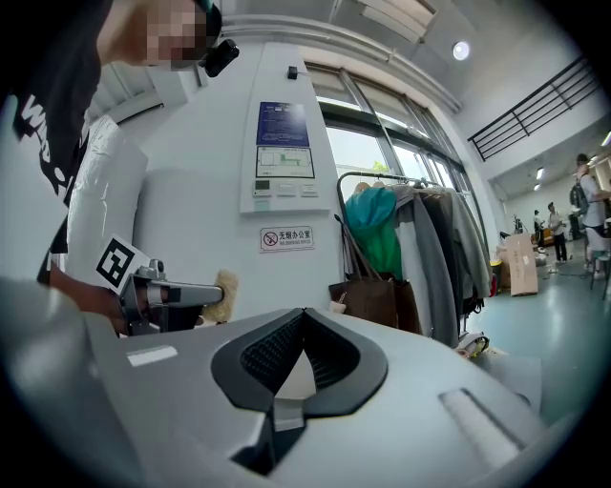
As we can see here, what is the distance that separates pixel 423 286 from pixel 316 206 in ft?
1.912

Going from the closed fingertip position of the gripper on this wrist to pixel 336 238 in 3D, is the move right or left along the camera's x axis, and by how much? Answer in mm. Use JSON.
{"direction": "right", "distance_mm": 157}

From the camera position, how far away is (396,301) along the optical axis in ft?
1.145

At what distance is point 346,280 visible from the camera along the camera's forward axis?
2.133 ft

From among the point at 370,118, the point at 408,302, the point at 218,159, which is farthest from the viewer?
the point at 370,118

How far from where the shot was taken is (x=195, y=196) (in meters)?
0.590

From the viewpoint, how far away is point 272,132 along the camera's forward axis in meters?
0.703

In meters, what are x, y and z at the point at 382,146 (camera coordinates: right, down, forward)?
(0.900, -1.124, 1.396)

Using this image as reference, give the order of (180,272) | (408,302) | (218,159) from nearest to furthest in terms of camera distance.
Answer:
1. (408,302)
2. (180,272)
3. (218,159)

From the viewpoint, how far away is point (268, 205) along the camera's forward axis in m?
0.630

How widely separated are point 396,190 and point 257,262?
724mm

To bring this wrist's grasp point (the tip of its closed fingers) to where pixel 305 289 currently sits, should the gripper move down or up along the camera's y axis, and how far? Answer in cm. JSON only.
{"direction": "down", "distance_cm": 16.7}

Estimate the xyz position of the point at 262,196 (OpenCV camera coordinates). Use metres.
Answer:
(-0.201, -0.205, 0.629)

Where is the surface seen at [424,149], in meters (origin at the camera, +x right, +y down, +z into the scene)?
(1.736, -1.357, 1.532)

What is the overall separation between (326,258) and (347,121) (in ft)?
5.062

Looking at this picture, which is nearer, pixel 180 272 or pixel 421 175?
pixel 180 272

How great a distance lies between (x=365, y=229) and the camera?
664 mm

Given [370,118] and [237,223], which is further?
[370,118]

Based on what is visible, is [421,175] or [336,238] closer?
[336,238]

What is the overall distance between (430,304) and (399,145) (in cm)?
194.7

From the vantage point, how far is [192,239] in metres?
0.565

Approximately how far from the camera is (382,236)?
643 millimetres

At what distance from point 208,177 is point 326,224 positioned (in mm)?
648

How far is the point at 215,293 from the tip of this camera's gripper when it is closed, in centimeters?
14.7

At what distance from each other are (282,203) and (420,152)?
225.6 cm

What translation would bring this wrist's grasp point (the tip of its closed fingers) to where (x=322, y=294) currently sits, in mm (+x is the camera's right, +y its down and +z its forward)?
(84, 200, 545)

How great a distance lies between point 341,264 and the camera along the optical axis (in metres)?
0.675
